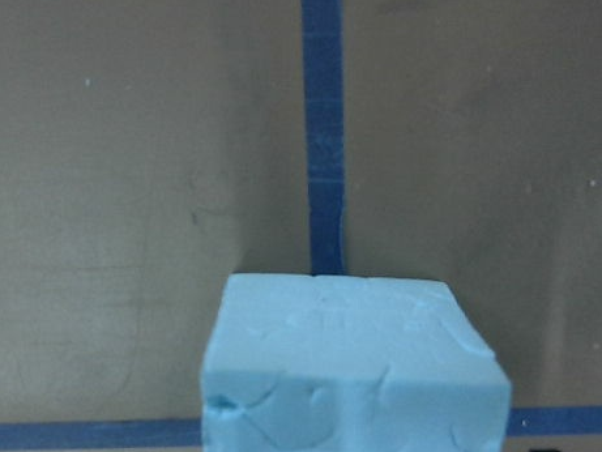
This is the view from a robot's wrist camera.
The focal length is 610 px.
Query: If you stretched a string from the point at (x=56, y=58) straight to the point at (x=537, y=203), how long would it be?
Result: It comes to 13.1 cm.
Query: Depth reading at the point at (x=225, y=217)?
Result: Roughly 16.6 cm.
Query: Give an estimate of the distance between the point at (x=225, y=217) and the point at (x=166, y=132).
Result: Around 2.7 cm, point to point.
